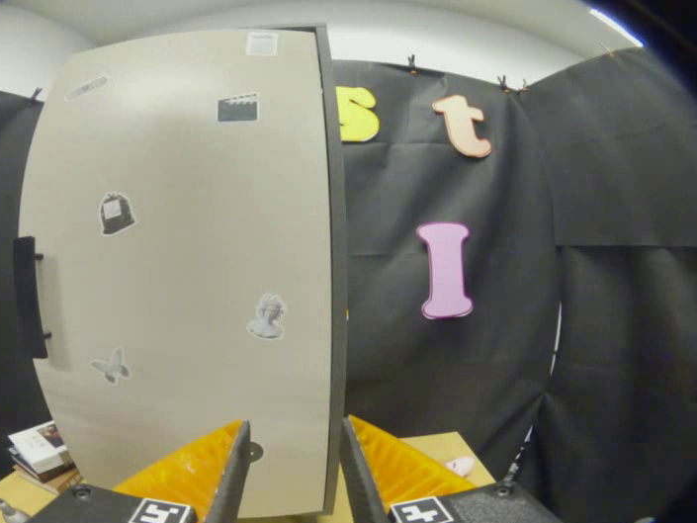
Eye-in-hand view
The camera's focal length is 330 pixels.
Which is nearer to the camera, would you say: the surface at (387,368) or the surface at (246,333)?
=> surface at (246,333)
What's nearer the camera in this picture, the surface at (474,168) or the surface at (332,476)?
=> surface at (332,476)
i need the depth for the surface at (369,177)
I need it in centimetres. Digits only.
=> 90.1
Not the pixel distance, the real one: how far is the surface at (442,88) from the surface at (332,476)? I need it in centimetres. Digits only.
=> 128.6
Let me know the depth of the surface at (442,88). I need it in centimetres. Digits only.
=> 96.7
